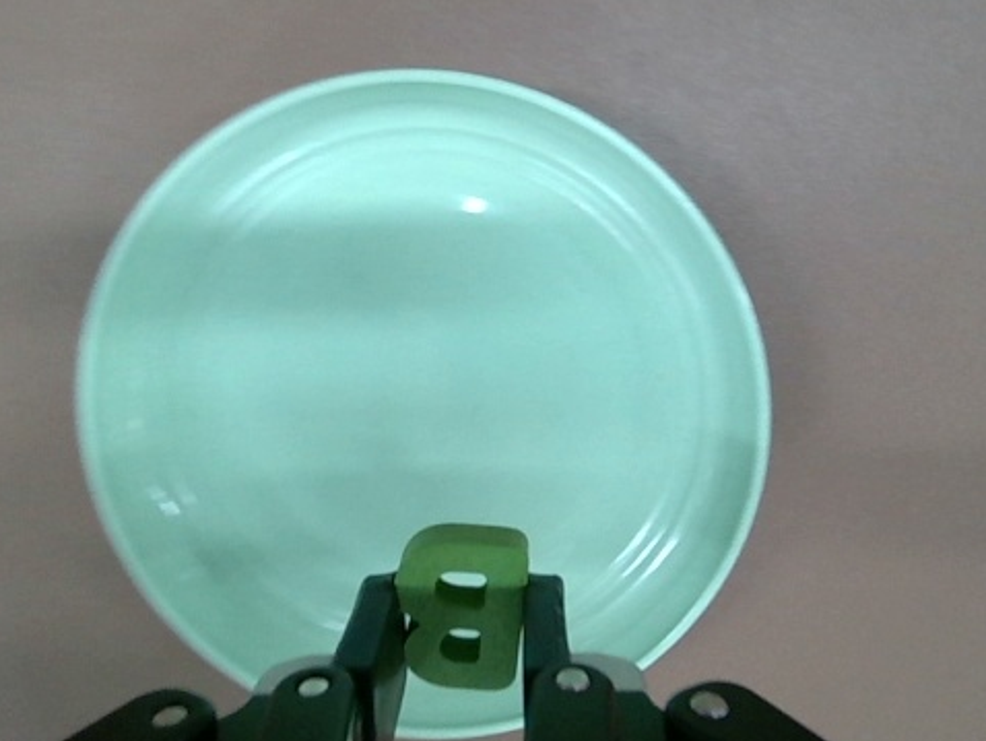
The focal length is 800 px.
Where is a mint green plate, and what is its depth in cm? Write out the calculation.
Pixel: (411, 300)
Edges: (79, 390), (761, 354)
Apparent size = √((761 − 79)² + (390 − 354)²) = 683 px
Real size ≈ 19.3 cm
Distance from the camera = focal length × real size / apparent size = 800 × 19.3 / 683 = 22.6 cm
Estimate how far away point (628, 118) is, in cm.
23.4
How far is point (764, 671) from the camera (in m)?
0.264
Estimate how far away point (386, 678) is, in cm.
13.6
